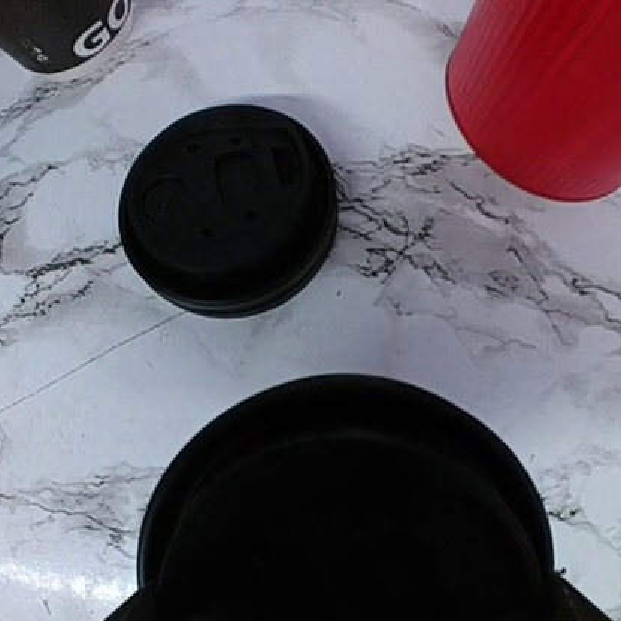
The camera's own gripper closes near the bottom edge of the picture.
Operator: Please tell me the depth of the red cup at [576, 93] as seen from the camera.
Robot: It's roughly 13.6 cm from the lens.
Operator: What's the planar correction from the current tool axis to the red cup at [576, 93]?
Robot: 7.1 cm right and 10.1 cm up, roughly.
